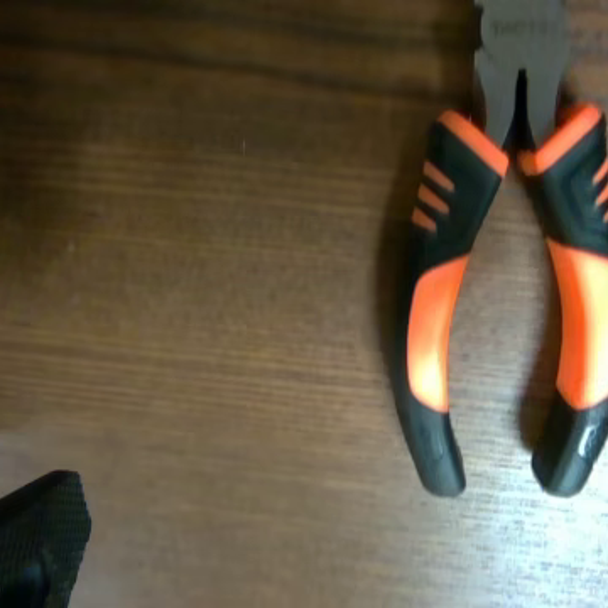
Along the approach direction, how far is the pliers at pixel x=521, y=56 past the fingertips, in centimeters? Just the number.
5.0
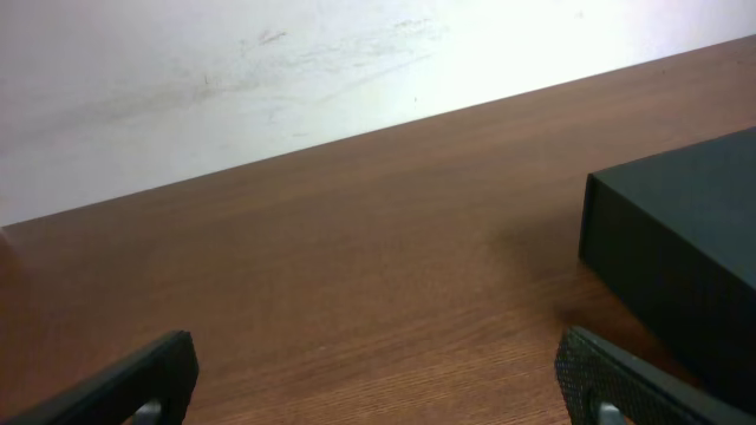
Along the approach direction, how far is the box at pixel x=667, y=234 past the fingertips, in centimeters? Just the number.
12.2
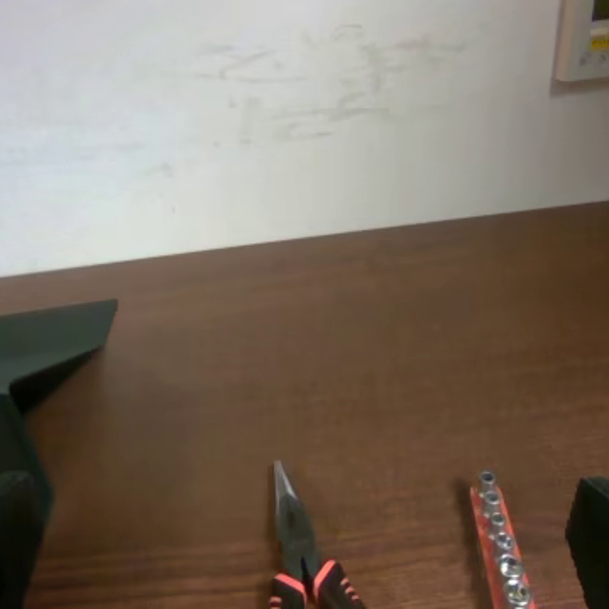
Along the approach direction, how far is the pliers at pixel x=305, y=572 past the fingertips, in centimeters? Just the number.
11.7
